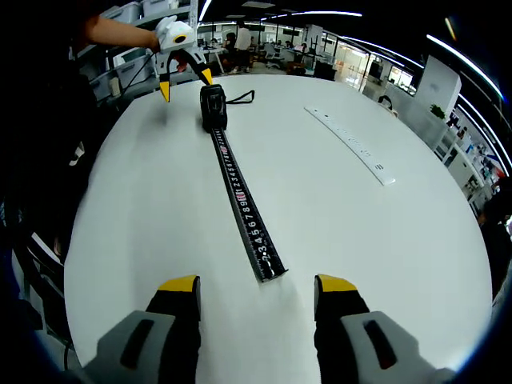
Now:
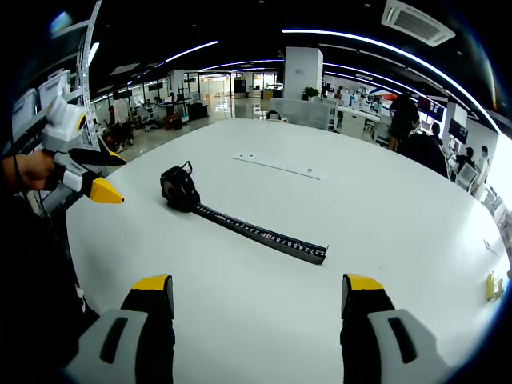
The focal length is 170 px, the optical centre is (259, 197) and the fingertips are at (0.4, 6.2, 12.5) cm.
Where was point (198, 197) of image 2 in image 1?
[224, 122]
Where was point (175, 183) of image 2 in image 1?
[205, 97]
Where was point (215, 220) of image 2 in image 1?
[217, 150]
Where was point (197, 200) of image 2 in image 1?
[222, 124]
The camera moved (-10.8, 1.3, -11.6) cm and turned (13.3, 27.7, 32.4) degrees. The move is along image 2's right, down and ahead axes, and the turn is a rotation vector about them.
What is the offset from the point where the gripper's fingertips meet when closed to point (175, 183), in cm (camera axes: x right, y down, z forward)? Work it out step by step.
In image 1: (205, 97)
Lens distortion: too large to triangulate
Depth ≈ 30.6 cm
Right of the camera ≈ -16.5 cm
Down from the camera ≈ -2.8 cm
From the fingertips = (right, down, depth) - fingertips = (-16.5, -2.8, 30.6) - (0.4, 6.2, 12.5) = (-16.9, -9.0, 18.1) cm
Between the fingers? no
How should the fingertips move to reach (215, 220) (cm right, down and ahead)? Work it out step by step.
In image 1: (217, 150)
Lens distortion: small
Corrected for the turn = (217, 150) rotated by (-13.3, -27.7, -32.4) degrees = (100, 247)
Shift in x = 100 - 215 = -115 px
Pixels from centre = 100 - 259 = -159 px
Depth = (focal length × move right - pixels from centre × move ahead) / shift = (170 × (-10.8) - (-159) × (-11.6)) / (-115) = (-1836 - 1844.4) / (-115) = -3680.4 / (-115) = 32.0 cm
Right of the camera ≈ -8.5 cm
Down from the camera ≈ 4.4 cm
From the fingertips = (right, down, depth) - fingertips = (-8.5, 4.4, 32.0) - (0.4, 6.2, 12.5) = (-8.9, -1.8, 19.5) cm
Between the fingers? no
